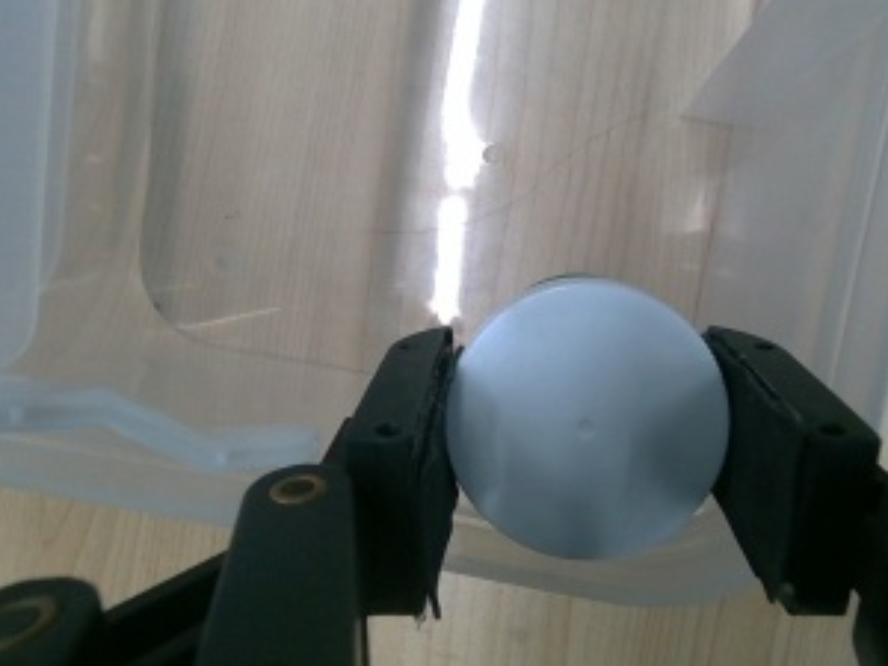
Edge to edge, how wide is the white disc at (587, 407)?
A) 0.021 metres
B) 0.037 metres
B) 0.037 metres
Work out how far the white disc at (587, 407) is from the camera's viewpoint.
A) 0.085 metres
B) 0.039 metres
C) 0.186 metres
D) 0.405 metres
A) 0.085 metres
